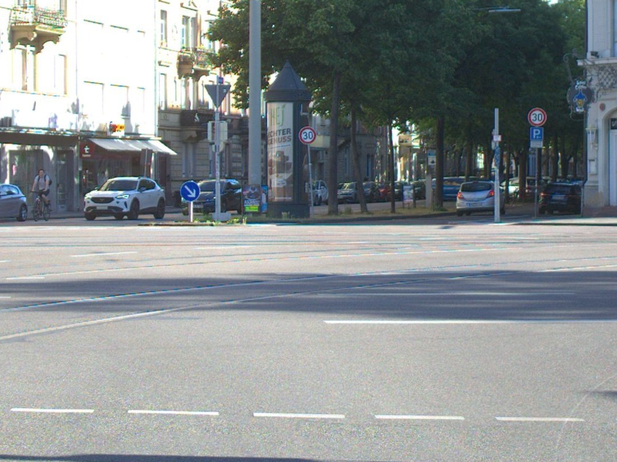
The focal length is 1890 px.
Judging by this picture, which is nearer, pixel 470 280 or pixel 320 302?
pixel 320 302

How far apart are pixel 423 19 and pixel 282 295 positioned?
50.2 meters

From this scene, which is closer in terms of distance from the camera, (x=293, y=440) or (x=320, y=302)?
(x=293, y=440)

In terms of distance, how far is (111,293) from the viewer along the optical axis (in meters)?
20.3

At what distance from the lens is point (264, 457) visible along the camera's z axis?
943cm

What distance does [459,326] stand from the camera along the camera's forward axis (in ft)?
55.5

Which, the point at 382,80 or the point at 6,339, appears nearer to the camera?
the point at 6,339

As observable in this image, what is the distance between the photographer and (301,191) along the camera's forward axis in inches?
2561

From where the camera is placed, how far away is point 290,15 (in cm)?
6836

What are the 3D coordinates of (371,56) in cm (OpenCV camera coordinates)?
(243, -671, 7287)

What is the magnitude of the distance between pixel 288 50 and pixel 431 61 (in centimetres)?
529

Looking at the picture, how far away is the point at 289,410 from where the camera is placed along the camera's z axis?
36.9 feet

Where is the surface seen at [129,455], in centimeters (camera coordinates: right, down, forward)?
(-88, 110, 933)

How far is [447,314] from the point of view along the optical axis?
18.1 meters

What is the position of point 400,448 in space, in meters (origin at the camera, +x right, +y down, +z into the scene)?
(0.48, 1.13, 9.92)

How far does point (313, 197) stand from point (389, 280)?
140 feet

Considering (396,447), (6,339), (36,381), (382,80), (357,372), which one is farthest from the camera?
(382,80)

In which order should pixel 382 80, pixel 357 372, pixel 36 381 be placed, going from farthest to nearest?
pixel 382 80 → pixel 357 372 → pixel 36 381

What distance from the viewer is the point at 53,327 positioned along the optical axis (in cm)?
1617

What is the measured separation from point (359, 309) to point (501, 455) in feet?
28.8

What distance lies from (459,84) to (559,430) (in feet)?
213

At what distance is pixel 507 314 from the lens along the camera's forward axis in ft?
59.3

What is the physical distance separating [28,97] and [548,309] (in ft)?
206
